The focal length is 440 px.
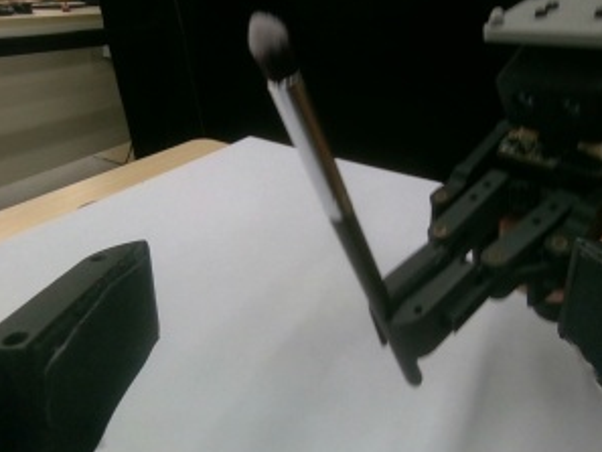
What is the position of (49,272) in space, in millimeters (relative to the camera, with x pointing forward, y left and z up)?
(361, 204, -38)

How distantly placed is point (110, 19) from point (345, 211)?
4.453ft

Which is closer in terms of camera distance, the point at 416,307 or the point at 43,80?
the point at 416,307

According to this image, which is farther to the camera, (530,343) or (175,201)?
(175,201)

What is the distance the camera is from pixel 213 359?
0.285 m

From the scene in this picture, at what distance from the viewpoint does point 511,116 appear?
189mm

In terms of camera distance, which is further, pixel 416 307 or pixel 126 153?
pixel 126 153

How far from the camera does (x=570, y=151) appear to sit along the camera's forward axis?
0.179 metres

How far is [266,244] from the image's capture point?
1.338ft

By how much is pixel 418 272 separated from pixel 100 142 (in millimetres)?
1857

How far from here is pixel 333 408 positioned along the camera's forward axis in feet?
0.836

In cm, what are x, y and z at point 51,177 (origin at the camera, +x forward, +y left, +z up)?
(176.9, 99.1, 19.3)

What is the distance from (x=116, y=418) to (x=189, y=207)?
0.253 meters

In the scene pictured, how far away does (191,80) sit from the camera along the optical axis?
1.468m

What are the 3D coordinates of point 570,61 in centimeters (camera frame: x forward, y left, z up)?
(16.0, -10.0, 6.1)

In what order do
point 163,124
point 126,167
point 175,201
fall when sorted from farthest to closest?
1. point 163,124
2. point 126,167
3. point 175,201

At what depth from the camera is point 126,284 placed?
7.6cm

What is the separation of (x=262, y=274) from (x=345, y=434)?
0.157 meters

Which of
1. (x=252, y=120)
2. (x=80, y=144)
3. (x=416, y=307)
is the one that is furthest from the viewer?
(x=80, y=144)

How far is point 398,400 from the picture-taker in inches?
10.24

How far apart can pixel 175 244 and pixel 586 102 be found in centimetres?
33.6

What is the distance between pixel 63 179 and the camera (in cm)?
181.7

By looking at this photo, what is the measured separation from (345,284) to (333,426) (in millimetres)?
130
